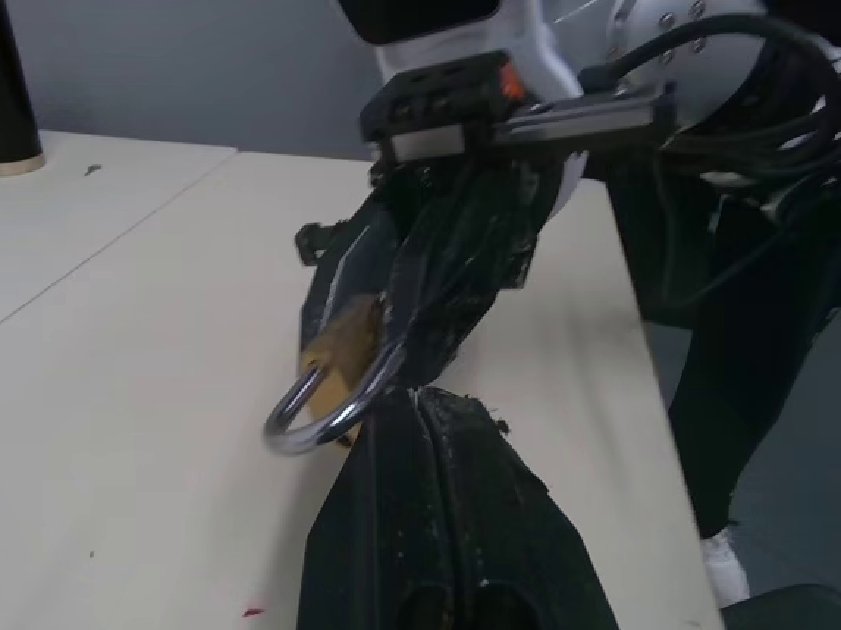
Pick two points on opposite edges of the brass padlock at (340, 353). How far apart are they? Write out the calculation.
Actual size: about 1.1 cm
Edges: (320, 334), (362, 375)
Size in pixels = sqrt((362 - 320)^2 + (375 - 334)^2) = 59 px
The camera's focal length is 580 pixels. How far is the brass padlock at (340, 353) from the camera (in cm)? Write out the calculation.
Distance = focal length * actual size / size in pixels = 580 * 1.1 / 59 = 10.8 cm
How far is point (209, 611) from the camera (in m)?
0.201
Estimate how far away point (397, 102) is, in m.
0.141
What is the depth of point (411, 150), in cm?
14.3
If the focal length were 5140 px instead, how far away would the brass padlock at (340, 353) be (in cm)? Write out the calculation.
Distance = focal length * actual size / size in pixels = 5140 * 1.1 / 59 = 95.8 cm
